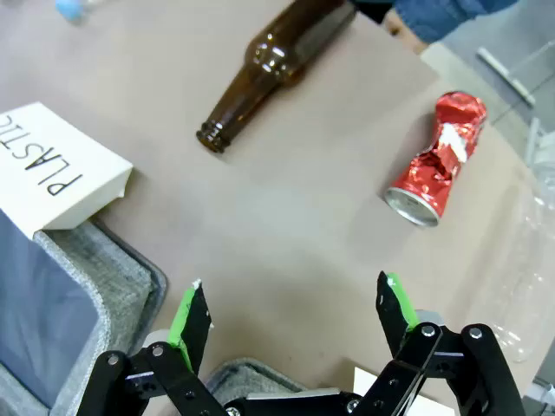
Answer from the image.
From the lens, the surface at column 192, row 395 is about 0.079 m away.
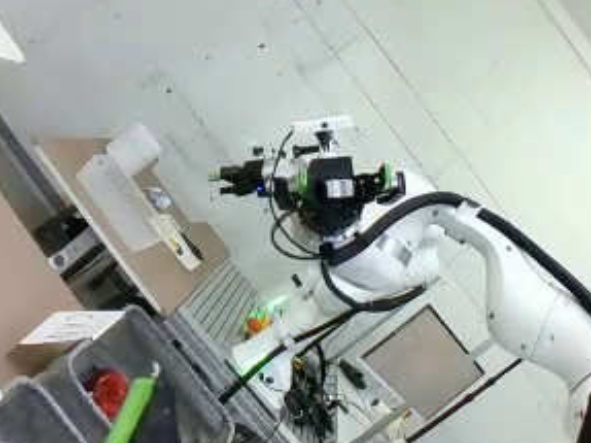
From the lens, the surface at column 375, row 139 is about 3.164 m away.
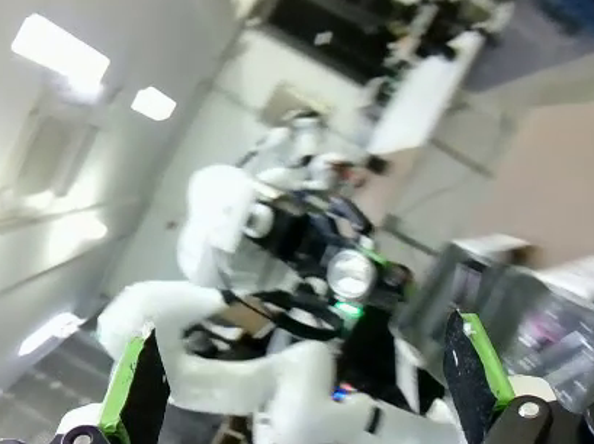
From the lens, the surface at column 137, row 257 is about 5.828 m away.
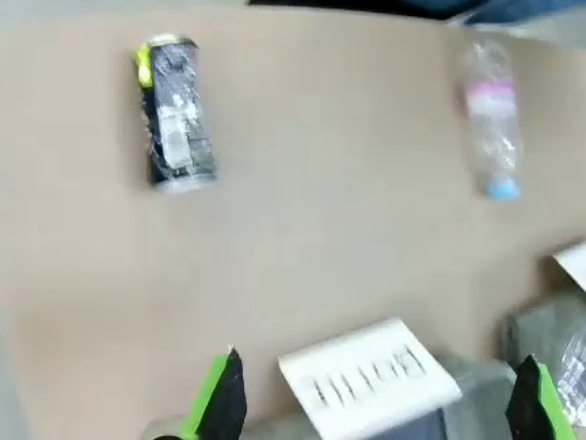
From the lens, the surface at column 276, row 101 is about 0.422 m away.
